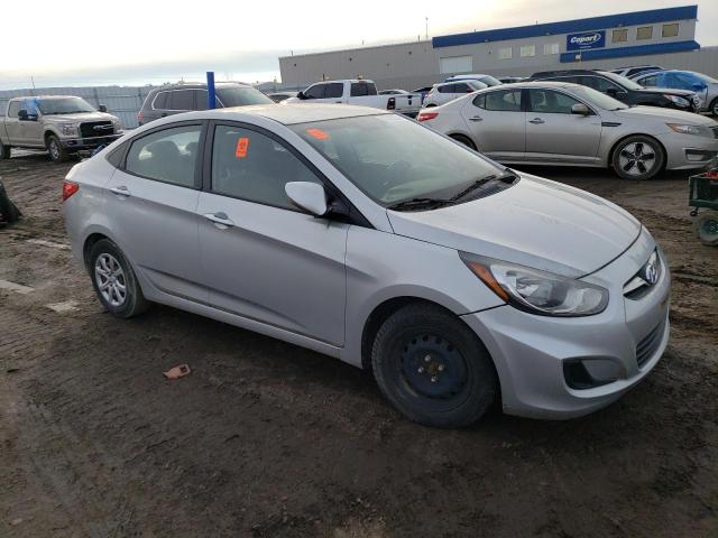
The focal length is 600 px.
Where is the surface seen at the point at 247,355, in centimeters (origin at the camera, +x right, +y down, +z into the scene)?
(-78, 61, 416)

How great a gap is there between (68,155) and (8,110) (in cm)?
304

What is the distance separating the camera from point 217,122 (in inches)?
158

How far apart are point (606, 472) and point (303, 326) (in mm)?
1763

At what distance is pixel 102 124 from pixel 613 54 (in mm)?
41481

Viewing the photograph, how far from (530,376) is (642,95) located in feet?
41.7

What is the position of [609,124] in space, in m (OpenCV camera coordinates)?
(3.83, -2.20, 9.09)

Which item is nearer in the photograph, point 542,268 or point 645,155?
point 542,268

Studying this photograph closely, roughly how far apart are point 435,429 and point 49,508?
190cm

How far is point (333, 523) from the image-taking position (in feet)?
8.38

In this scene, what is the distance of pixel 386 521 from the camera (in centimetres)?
255

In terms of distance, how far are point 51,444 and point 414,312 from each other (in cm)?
212

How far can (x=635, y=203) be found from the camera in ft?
25.7

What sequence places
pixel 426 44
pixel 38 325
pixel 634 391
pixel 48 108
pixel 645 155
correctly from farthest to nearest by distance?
pixel 426 44, pixel 48 108, pixel 645 155, pixel 38 325, pixel 634 391

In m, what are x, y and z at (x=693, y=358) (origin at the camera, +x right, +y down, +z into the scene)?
(2.08, 0.55, 3.70)

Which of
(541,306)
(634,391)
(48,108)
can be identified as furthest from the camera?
(48,108)

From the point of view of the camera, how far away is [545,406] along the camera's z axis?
279 centimetres

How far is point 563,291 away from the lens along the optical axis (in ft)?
9.01

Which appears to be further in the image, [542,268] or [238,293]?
[238,293]

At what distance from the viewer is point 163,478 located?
9.57 feet

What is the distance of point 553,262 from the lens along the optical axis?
2.81 m

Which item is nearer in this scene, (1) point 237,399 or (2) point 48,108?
(1) point 237,399

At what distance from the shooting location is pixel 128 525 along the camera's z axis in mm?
2617
